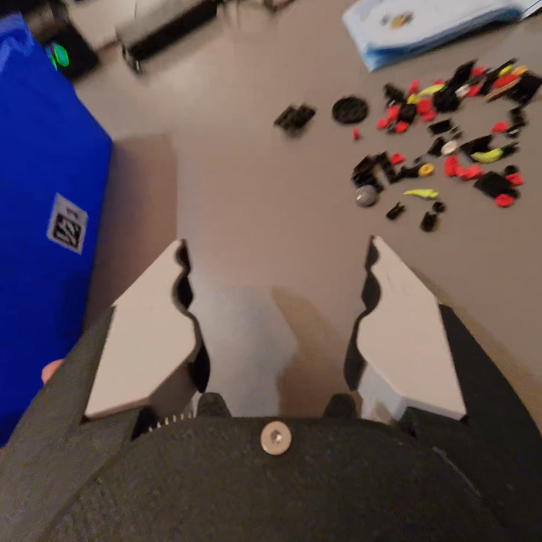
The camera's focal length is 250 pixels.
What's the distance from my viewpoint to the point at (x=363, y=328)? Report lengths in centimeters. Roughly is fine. 8 cm.
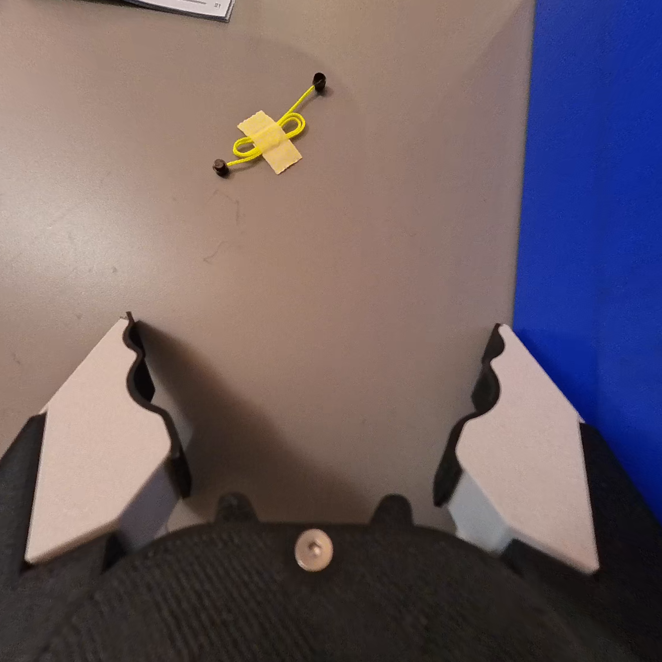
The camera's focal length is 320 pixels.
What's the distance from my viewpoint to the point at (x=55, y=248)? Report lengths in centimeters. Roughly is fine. 14 cm.
